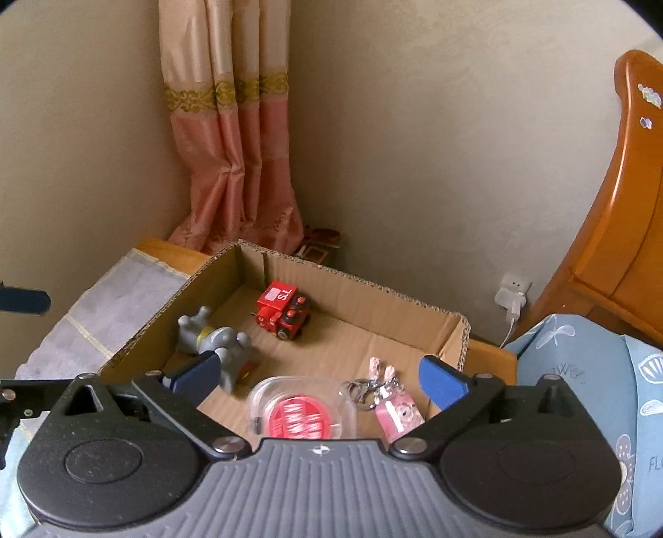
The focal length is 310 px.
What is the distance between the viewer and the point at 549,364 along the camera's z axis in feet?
1.487

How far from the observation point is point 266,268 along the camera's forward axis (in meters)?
0.329

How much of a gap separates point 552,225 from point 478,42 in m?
0.469

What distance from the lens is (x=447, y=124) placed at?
59.9 centimetres

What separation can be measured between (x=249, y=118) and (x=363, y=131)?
1.021ft

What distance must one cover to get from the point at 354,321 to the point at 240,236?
0.444m

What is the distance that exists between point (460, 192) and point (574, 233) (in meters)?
0.327

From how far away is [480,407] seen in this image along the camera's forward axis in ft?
0.228

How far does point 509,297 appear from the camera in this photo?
0.751m

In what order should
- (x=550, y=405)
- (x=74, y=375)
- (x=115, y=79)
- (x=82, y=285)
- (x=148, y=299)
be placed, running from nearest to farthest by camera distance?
(x=550, y=405) → (x=74, y=375) → (x=148, y=299) → (x=115, y=79) → (x=82, y=285)

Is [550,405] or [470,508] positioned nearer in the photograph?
[470,508]

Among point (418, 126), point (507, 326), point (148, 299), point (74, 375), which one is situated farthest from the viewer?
point (507, 326)

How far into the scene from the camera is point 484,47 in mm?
443

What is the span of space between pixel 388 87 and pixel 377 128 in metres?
0.113

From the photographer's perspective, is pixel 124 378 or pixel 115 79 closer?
pixel 124 378

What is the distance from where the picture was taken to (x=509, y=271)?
2.415 feet

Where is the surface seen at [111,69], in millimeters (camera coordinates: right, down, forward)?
(-385, -394, 365)

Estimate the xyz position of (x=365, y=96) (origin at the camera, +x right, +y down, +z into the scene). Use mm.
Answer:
(108, -453, 646)

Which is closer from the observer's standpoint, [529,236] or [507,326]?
[529,236]

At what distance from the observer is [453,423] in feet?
0.209

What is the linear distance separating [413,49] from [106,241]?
78.9 cm

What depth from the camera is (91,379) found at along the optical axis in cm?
7.5

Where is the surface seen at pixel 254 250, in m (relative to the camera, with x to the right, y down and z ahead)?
(-0.069, -0.035, 0.318)
